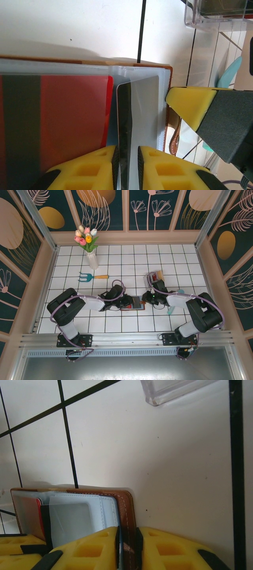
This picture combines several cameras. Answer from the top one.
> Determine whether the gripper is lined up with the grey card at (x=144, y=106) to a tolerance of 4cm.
yep
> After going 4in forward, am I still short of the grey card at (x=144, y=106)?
nope
